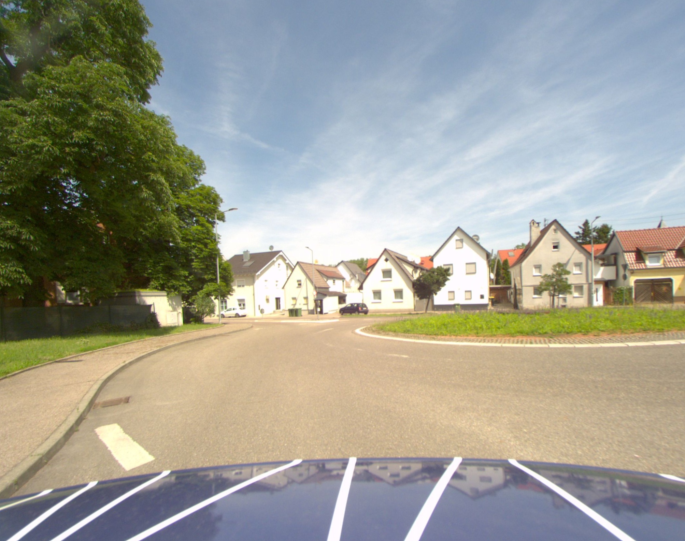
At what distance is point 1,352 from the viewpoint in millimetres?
9855

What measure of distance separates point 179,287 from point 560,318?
862 inches

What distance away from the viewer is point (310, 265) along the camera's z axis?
143 ft

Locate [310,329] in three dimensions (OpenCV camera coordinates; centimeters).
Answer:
(-193, 362, 1868)

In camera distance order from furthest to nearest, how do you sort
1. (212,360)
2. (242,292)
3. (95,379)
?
1. (242,292)
2. (212,360)
3. (95,379)

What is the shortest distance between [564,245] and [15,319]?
39584 mm

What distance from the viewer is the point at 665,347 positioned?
6.28 m

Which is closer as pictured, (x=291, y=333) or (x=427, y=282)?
(x=291, y=333)

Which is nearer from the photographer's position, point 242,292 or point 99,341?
point 99,341

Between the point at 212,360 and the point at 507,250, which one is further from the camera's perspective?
the point at 507,250

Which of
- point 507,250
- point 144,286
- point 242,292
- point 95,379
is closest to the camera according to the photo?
point 95,379

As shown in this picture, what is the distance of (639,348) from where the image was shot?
6397mm

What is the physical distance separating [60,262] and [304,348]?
12730 millimetres

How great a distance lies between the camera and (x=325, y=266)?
157 ft

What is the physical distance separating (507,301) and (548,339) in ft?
122

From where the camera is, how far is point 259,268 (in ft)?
147

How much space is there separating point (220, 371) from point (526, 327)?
29.8 ft

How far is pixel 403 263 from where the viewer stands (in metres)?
37.6

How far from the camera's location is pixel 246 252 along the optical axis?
49.8m

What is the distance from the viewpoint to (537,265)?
30920 mm

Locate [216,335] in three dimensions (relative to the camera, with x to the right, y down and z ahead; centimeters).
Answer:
(-659, 346, 1631)

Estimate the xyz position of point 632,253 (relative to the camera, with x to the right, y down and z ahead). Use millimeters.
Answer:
(28569, -1672, 29843)

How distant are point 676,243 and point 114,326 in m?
46.1
